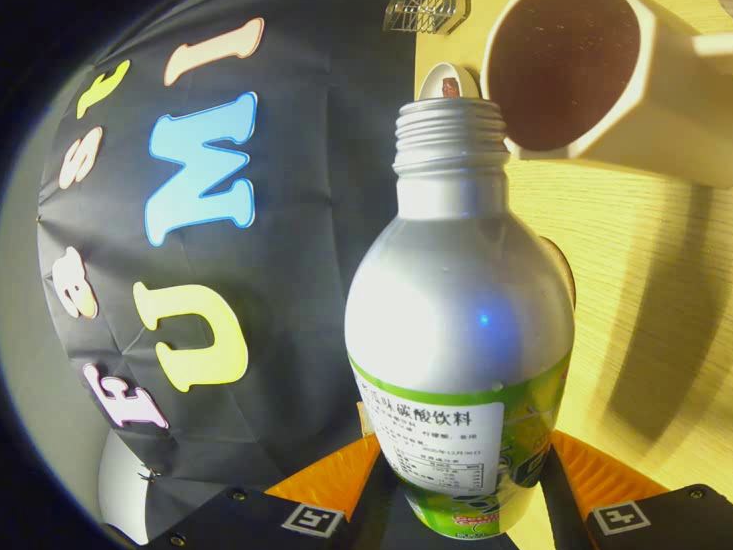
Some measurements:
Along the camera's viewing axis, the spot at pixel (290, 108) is 617 millimeters out.
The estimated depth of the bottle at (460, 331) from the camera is 66 millimeters.
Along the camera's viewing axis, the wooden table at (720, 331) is 88 millimeters out.
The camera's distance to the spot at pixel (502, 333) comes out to 65 millimeters.
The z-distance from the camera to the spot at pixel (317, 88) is 609 millimeters.
